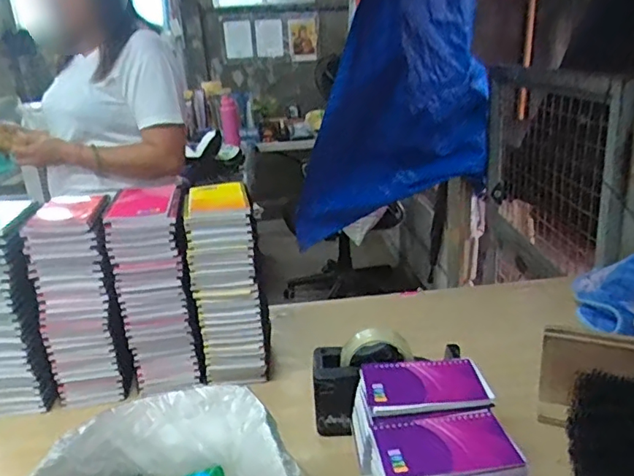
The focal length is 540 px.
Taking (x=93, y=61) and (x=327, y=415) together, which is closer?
(x=327, y=415)

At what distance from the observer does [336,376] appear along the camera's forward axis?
698 millimetres

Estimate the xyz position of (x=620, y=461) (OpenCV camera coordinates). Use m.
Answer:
(0.365, 0.269, 0.655)

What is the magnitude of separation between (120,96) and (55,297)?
0.813 metres

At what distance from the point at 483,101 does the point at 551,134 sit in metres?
0.659

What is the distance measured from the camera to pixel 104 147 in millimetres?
1489

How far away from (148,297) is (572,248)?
1483 mm

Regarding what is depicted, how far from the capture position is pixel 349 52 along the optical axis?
5.682 ft

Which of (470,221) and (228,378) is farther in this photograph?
(470,221)

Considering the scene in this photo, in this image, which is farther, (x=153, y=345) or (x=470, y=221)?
(x=470, y=221)

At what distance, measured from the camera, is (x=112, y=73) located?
4.619 ft

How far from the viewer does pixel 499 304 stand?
1.101 meters

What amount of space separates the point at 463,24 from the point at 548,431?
170.1 cm

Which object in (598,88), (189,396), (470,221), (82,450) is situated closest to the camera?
(82,450)

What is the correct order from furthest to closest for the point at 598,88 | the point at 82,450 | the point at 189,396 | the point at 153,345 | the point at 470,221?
the point at 470,221, the point at 598,88, the point at 153,345, the point at 189,396, the point at 82,450

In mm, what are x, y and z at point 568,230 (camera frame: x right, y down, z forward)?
(792, -24, 1713)

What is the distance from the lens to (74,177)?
56.87 inches

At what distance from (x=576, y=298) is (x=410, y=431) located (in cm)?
68.0

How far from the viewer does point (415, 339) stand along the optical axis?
1.049m

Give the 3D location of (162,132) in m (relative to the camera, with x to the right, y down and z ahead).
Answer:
(-0.413, -0.282, 1.456)

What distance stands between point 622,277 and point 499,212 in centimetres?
129.4

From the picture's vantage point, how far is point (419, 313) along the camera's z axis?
1.093 metres

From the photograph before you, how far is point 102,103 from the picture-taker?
4.670 ft
